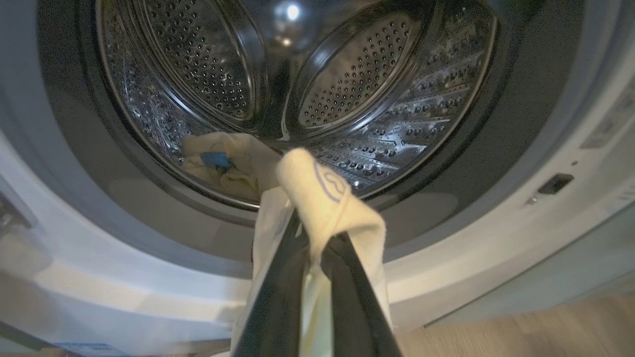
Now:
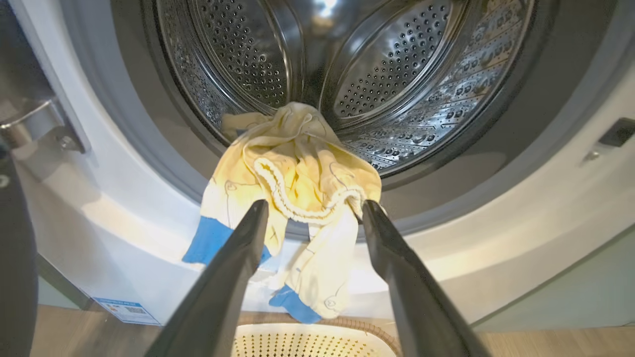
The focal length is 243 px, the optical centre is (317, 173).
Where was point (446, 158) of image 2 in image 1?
[407, 190]
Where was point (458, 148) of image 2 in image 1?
[418, 182]
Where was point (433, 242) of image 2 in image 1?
[396, 266]
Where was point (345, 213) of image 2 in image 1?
hidden
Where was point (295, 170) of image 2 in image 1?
hidden
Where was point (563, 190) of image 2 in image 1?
[507, 222]
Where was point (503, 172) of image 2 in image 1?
[457, 214]
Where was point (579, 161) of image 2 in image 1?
[521, 205]
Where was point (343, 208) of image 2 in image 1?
hidden
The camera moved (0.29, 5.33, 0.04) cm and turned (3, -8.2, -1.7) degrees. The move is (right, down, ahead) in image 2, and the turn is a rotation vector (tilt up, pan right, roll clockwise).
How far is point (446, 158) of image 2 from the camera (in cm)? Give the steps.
Match in image 1: (407, 190)
Lens distortion: small
With the camera's turn undone = (407, 190) rotated by (-3, 8.2, 1.7) degrees = (449, 208)
Disparity in y = 208 - 158 = 50 px
Pixels from centre = 208 - 173 = 35 px
Depth = (focal length * move down - pixels from centre * move ahead) / disparity = (243 * 5.33 - 35 * 0.04) / 50 = (1295.19 - 1.4) / 50 = 1293.79 / 50 = 25.9 cm
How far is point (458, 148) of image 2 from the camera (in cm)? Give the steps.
Match in image 1: (418, 182)
Lens distortion: small
With the camera's turn undone = (418, 182) rotated by (-3, 8.2, 1.7) degrees = (462, 200)
Disparity in y = 200 - 148 = 52 px
Pixels from centre = 200 - 173 = 27 px
Depth = (focal length * move down - pixels from centre * move ahead) / disparity = (243 * 5.33 - 27 * 0.04) / 52 = (1295.19 - 1.08) / 52 = 1294.11 / 52 = 24.9 cm
